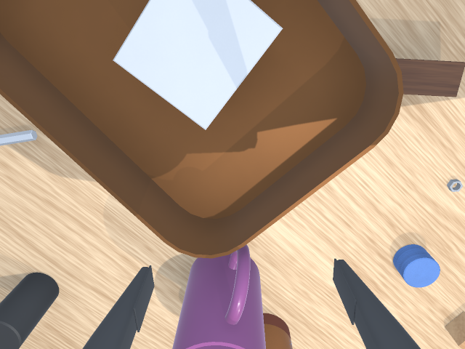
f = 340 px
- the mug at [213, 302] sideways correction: Left 0.7 inches.
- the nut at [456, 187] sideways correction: Right 7.5 inches.
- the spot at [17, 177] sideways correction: Left 7.8 inches.
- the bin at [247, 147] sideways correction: Right 0.3 inches.
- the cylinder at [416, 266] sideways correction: Right 6.3 inches.
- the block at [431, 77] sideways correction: Right 5.3 inches.
